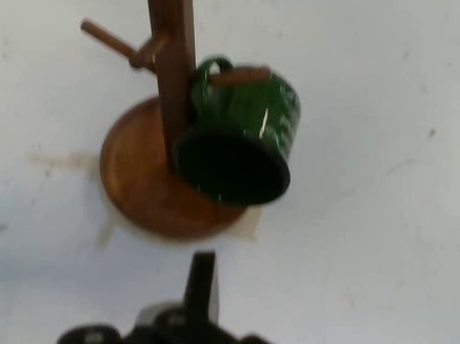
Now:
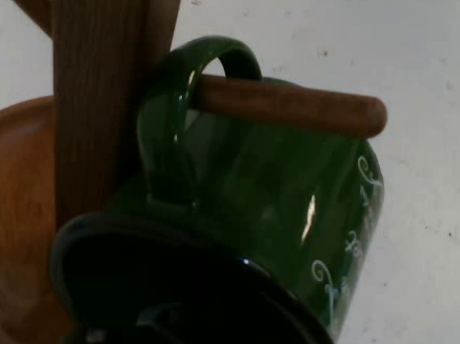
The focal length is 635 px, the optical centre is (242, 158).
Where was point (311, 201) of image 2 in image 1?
[266, 110]
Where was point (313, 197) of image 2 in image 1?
[266, 108]
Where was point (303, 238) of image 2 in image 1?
[264, 123]
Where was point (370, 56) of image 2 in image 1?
[306, 29]
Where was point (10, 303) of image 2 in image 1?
[156, 195]
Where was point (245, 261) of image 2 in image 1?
[244, 132]
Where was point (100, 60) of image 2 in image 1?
[174, 78]
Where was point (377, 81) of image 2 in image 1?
[313, 43]
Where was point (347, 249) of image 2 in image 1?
[281, 123]
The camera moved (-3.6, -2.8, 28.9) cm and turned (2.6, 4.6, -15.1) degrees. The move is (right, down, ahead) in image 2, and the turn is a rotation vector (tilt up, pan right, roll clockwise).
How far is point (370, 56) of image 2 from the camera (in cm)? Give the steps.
Same point in image 1: (306, 29)
Lens distortion: small
Without the rotation = (306, 29) rotated by (-2.6, -4.6, 15.1) degrees = (282, 73)
Shift in x = 282 − 370 = -88 px
Pixels from centre = 282 − 242 = 40 px
Depth = (focal length × move right − pixels from centre × move ahead) / shift = (635 × (-3.6) − 40 × 28.9) / (-88) = (-2286 − 1156) / (-88) = -3442 / (-88) = 39.1 cm
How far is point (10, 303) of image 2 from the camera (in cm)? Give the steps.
Same point in image 1: (156, 195)
Lens distortion: small
Without the rotation = (156, 195) rotated by (-2.6, -4.6, 15.1) degrees = (93, 194)
Shift in y = 194 − 303 = -109 px
Pixels from centre = 194 − 158 = 36 px
Depth = (focal length × move down − pixels from centre × move ahead) / shift = (635 × (-2.8) − 36 × 28.9) / (-109) = (-1778 − 1040.4) / (-109) = -2818.4 / (-109) = 25.9 cm
